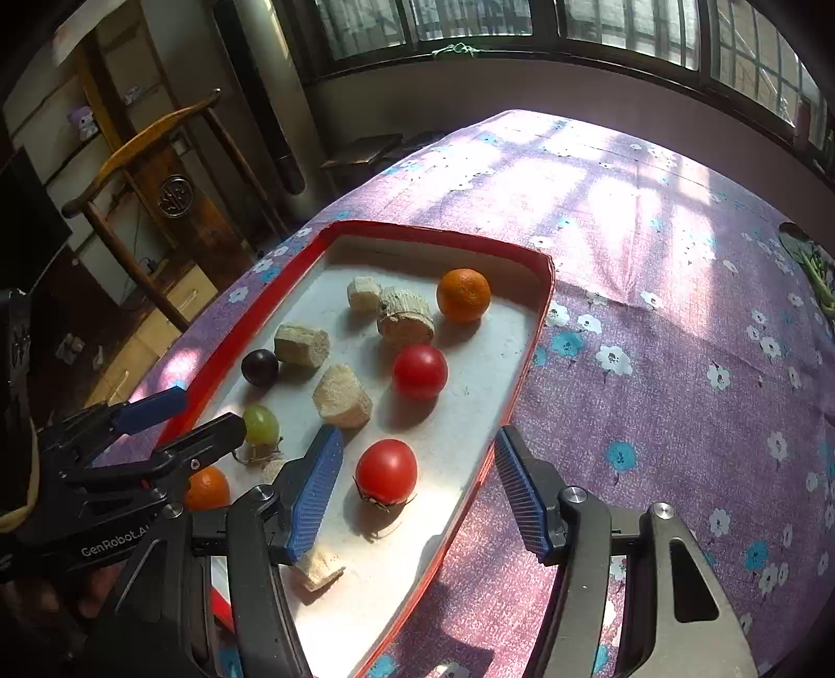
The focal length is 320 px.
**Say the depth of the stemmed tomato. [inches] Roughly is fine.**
6

